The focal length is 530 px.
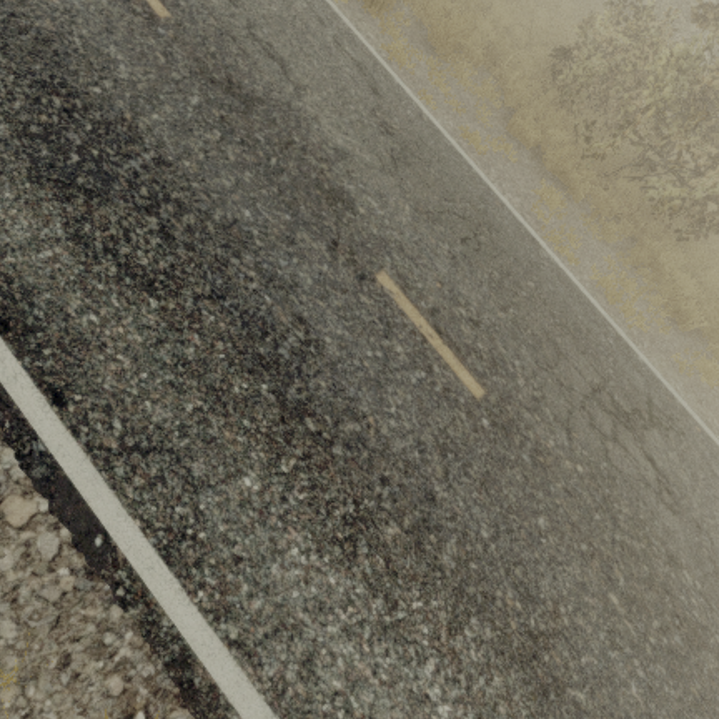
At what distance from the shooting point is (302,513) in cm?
423

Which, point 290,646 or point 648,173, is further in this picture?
point 648,173

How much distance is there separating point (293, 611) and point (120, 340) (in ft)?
8.13

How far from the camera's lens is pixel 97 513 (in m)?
3.59

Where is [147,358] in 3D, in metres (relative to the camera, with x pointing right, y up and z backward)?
(-1.72, 0.00, -4.24)

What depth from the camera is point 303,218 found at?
5845 millimetres

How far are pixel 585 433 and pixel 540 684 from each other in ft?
9.59

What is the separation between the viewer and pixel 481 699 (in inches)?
165

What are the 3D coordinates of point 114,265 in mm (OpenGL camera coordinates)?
(-2099, 798, -4488)

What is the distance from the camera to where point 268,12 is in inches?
302

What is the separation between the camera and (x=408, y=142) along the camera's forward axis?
25.8 ft

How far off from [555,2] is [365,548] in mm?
17033

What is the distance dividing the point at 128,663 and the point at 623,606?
459cm

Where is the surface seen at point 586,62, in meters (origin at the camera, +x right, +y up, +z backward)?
(4.60, 6.04, -11.04)

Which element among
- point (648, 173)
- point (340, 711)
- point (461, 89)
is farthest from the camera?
point (648, 173)

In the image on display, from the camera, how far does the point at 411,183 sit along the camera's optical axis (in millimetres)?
7296

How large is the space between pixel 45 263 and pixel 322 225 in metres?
2.80

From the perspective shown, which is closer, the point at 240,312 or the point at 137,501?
the point at 137,501

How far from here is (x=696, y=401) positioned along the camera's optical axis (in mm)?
8681

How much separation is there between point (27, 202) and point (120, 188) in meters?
0.79

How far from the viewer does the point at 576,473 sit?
19.7 ft

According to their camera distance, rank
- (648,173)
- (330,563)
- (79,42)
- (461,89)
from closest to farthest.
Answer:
(330,563) → (79,42) → (461,89) → (648,173)

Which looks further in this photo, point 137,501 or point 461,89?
point 461,89
